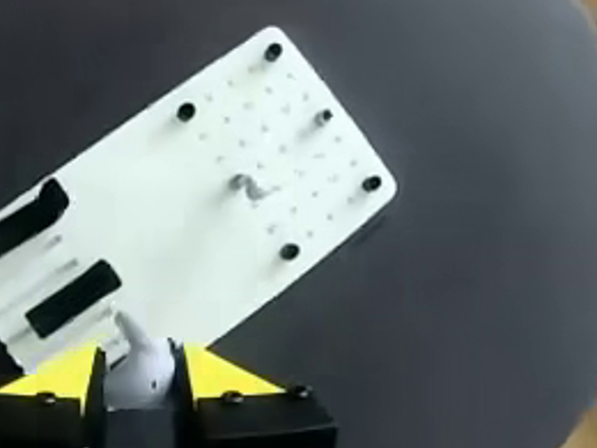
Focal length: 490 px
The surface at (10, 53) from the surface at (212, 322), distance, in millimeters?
247 millimeters

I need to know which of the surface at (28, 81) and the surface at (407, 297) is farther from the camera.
the surface at (407, 297)

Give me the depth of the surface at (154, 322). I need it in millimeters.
313 millimeters

